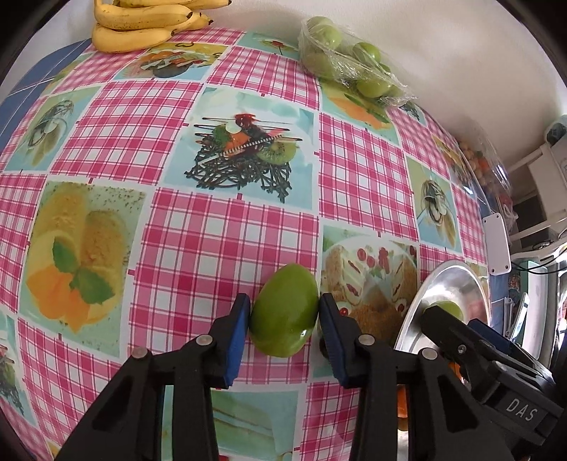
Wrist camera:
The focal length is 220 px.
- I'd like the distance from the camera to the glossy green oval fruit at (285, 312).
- 0.107 meters from the camera.
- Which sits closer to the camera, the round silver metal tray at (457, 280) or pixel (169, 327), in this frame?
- Pixel (169, 327) is the nearer one.
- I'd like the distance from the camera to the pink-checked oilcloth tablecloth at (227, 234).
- About 0.142 meters from the camera.
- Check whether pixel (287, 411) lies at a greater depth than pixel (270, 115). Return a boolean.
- False
